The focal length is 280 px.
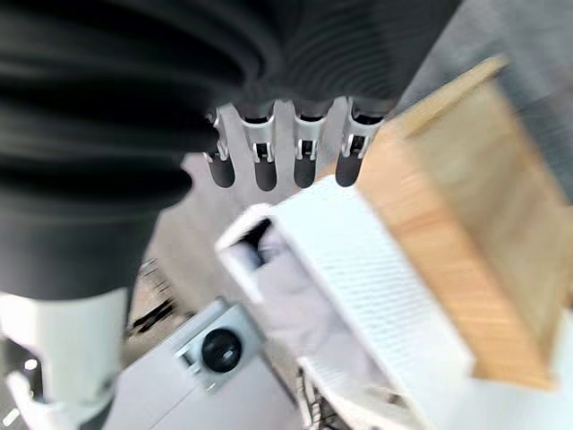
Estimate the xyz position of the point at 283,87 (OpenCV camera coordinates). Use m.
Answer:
(0.003, -0.038, 0.076)

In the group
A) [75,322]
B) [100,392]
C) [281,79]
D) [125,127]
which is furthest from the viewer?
[100,392]

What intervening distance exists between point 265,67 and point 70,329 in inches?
4.33

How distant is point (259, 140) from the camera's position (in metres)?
0.160

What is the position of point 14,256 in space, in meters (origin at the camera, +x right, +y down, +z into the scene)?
(-0.069, 0.007, 0.075)

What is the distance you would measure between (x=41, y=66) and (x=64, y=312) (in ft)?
0.273

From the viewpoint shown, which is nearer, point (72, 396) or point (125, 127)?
point (125, 127)

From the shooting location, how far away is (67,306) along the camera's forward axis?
0.314 feet

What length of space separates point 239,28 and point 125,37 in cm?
2.0

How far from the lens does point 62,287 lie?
0.088m

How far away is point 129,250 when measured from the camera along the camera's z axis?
0.300 feet

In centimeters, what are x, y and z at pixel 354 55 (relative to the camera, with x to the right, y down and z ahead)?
(2.0, -4.3, 7.0)

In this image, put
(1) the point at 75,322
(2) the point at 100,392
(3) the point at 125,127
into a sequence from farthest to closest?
(2) the point at 100,392 > (1) the point at 75,322 > (3) the point at 125,127

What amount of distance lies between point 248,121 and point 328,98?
6.0 centimetres

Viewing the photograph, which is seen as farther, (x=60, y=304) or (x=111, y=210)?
(x=60, y=304)

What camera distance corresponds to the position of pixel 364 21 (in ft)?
0.203

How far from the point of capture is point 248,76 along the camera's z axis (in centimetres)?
6.4

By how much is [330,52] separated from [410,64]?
2.6 cm

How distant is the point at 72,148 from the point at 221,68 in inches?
1.26

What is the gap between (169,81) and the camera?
5.3 cm

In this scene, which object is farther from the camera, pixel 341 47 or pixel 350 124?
pixel 350 124

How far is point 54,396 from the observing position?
4.94 inches

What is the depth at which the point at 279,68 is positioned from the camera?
0.228 ft
